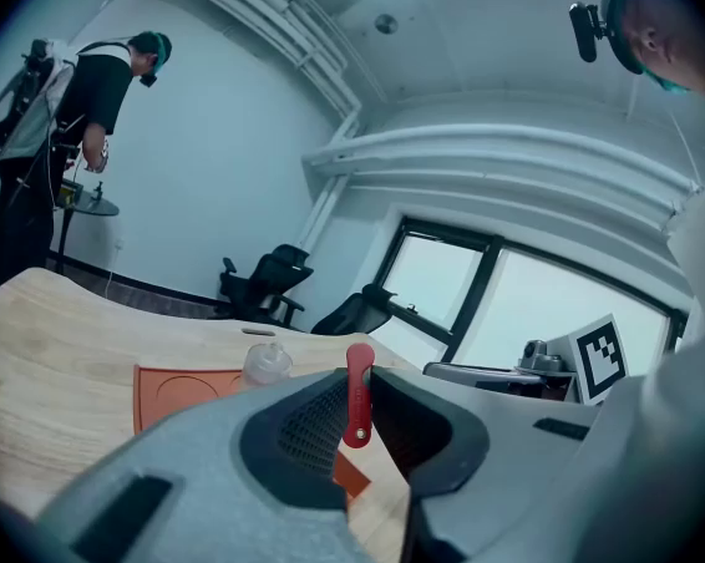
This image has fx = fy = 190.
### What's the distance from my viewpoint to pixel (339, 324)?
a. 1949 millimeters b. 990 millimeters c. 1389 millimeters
c

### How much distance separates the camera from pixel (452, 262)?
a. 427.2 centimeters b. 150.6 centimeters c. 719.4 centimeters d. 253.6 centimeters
b

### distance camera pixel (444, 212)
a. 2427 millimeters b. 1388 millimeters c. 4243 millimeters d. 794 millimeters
b

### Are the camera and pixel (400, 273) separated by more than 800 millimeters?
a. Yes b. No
a

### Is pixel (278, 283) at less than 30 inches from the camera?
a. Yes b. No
b

